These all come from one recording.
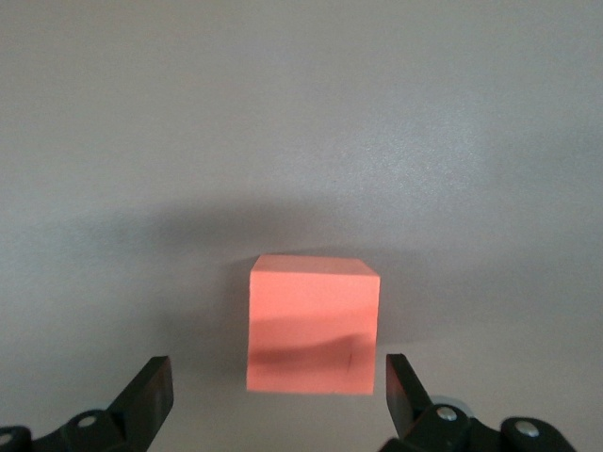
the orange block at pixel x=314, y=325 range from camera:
17.6 cm
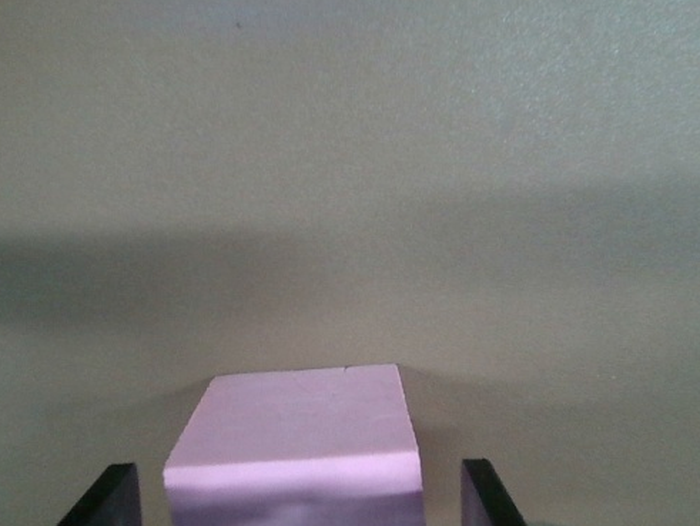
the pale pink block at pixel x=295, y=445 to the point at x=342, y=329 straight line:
5.5 cm
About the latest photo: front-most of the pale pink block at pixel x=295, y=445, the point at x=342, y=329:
the pale pink block at pixel x=295, y=445
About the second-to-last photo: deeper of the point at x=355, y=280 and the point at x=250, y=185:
the point at x=250, y=185
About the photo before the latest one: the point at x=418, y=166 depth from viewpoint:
22.7 cm
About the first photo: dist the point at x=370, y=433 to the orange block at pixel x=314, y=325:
11.6 cm
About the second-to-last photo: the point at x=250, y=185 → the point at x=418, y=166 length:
10.6 cm
